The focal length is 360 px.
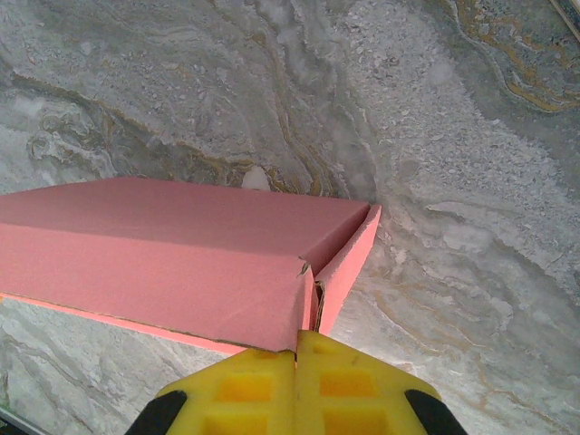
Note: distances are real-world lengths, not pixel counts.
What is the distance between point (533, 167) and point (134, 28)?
0.912ft

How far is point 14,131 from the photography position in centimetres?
31.5

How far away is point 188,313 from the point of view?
0.092m

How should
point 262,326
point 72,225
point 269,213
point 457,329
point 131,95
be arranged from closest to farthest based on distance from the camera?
point 262,326
point 72,225
point 269,213
point 457,329
point 131,95

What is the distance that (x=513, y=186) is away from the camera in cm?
18.8

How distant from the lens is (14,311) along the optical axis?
0.345 metres

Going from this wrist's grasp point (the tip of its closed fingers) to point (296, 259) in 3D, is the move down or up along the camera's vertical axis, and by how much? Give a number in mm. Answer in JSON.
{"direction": "up", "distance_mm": 24}

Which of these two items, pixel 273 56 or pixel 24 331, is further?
pixel 24 331

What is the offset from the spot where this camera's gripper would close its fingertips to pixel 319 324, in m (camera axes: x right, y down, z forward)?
(0.008, -0.003, 0.015)

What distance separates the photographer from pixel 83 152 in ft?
0.951

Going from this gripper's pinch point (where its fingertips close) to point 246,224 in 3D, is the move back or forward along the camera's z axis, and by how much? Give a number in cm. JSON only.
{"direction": "forward", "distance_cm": 4.1}

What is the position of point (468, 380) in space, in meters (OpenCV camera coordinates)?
(0.105, 0.096, 0.207)

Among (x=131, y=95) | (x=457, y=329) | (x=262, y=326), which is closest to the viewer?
(x=262, y=326)

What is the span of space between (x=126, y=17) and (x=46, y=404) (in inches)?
14.28

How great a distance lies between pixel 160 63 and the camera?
0.255 metres

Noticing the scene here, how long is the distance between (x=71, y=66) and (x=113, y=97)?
5.1 centimetres

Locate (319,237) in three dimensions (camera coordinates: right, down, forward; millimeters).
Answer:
(10, 7, 121)

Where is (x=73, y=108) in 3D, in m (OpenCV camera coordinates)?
(-0.179, -0.090, 0.288)

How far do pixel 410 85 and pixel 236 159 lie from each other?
11.9cm

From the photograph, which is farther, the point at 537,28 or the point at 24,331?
the point at 24,331

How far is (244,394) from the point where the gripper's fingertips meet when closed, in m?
0.023

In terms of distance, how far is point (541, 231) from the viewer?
18.6 cm

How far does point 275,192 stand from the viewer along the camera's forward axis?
23.5 cm

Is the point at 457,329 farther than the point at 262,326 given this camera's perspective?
Yes

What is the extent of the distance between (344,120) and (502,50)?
8.9 centimetres

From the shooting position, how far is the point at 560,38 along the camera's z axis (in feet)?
0.570

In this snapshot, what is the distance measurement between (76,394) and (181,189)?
25.1 cm
